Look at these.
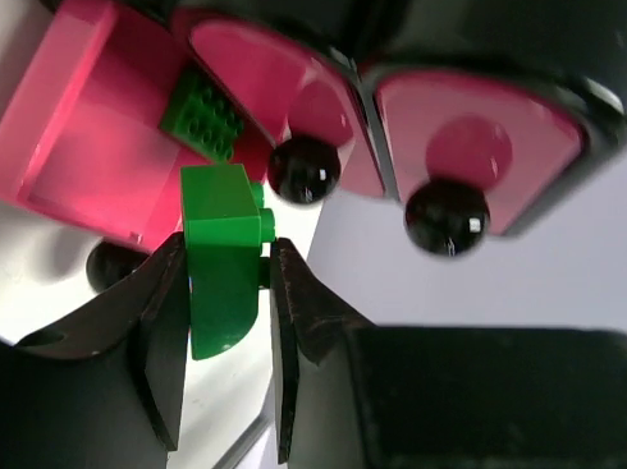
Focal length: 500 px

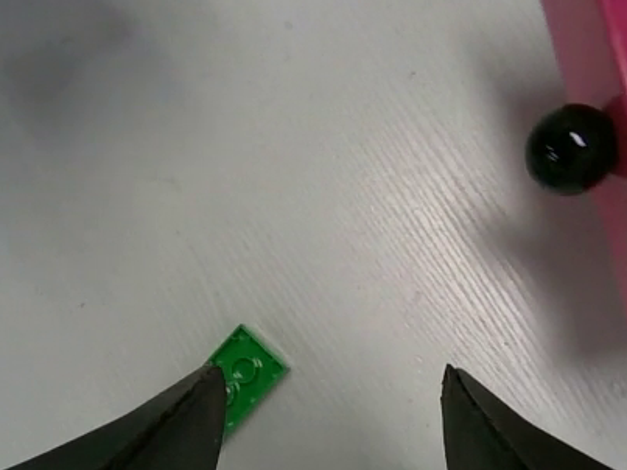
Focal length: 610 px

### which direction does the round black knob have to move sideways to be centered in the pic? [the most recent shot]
Left.

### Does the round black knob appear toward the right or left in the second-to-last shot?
Right.

